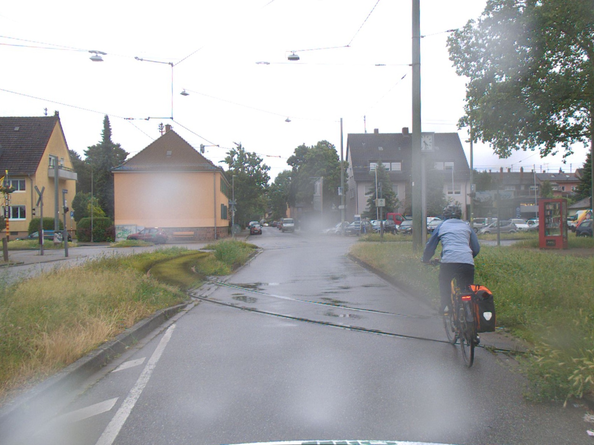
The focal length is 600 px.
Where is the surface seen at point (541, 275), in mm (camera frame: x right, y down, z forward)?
(4286, 891, 10379)

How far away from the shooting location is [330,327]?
8665 mm

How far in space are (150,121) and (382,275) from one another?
11625 mm

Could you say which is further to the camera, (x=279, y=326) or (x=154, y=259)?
(x=154, y=259)

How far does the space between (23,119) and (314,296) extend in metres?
66.0

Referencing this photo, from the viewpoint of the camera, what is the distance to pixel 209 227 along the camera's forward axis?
6045 centimetres

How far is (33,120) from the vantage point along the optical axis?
68939 mm

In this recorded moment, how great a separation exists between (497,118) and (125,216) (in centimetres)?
4104

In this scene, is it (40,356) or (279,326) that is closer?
(40,356)

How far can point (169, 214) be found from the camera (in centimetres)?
6014

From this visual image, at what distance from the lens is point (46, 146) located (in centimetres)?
6582

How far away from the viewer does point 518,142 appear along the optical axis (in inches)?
1298

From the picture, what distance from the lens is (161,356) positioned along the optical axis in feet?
22.7

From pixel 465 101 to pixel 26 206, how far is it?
49979 millimetres

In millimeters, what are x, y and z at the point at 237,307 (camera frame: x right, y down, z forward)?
(-1087, 1481, 10975)

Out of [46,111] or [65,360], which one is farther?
[46,111]

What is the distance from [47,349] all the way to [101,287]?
3219 mm

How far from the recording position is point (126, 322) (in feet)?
27.1

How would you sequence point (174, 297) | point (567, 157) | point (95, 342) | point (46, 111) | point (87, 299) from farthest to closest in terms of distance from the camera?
point (46, 111), point (567, 157), point (174, 297), point (87, 299), point (95, 342)

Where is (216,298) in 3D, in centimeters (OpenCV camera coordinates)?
(-168, 150, 1254)

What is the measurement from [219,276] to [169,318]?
8.33 metres

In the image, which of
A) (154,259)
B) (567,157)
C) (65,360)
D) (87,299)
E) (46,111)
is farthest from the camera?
(46,111)

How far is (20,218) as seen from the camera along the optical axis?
63.6 metres
